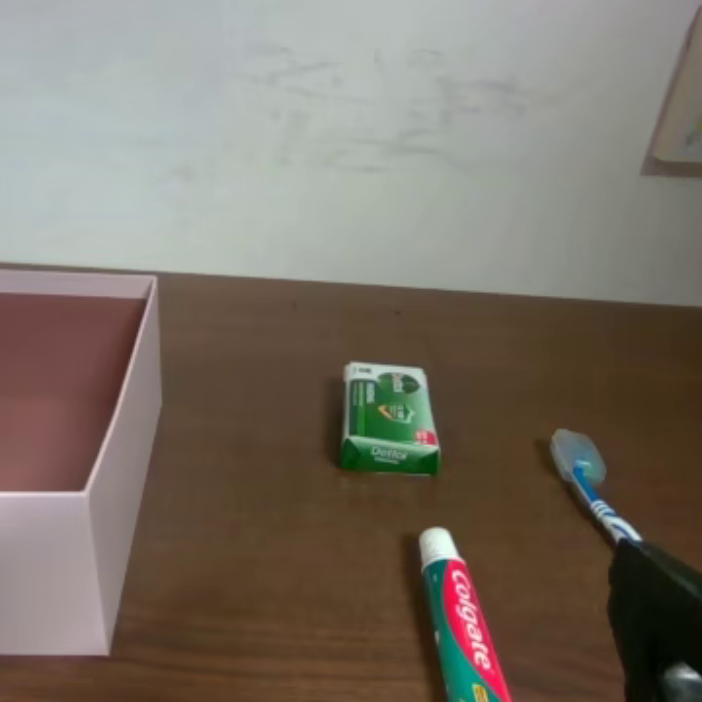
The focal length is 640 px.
- the toothpaste tube near column 478, row 654 left/right from fingers: right 3.2 inches
- gripper lateral delta to the green carton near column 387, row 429: right 2.5 inches
- the toothpaste tube near column 478, row 654 forward separation from fingertips along the gripper's pointing direction: 4.3 inches
